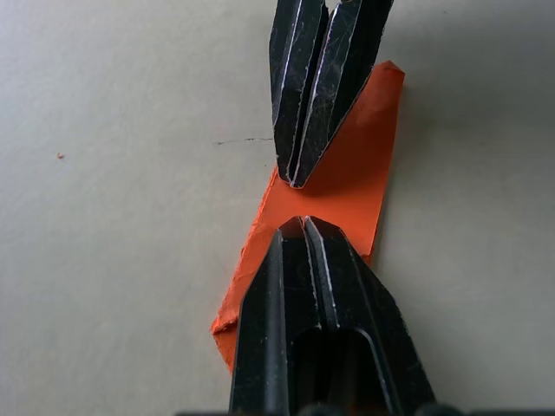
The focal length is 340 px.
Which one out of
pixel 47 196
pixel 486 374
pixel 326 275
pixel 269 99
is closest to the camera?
pixel 326 275

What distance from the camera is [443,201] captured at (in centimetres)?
11.0

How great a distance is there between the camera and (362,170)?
11.3 centimetres

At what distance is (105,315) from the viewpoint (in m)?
0.092

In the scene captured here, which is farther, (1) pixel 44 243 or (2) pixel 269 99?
(2) pixel 269 99

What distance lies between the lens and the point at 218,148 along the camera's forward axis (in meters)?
0.118

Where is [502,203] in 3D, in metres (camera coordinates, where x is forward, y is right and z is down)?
(0.111, 0.074, -0.001)

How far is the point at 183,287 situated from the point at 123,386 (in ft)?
0.092

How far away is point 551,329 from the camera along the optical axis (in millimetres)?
93

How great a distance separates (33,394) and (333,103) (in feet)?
0.348

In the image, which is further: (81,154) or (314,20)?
(81,154)

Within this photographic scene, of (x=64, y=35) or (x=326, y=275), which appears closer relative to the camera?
(x=326, y=275)

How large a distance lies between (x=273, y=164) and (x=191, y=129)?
0.033 m

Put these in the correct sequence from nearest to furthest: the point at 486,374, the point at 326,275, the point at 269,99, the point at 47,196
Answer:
1. the point at 326,275
2. the point at 486,374
3. the point at 47,196
4. the point at 269,99

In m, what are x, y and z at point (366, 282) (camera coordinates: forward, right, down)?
(0.066, 0.017, 0.015)

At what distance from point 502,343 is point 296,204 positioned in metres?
0.068

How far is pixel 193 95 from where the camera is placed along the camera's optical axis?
0.129m

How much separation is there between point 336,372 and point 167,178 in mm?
80

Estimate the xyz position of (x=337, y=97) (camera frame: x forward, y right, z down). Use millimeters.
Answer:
(92, 16, -30)

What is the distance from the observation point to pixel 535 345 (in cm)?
9.1

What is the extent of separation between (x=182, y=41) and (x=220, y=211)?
0.083m

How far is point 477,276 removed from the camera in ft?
0.326

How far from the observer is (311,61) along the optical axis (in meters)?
0.093
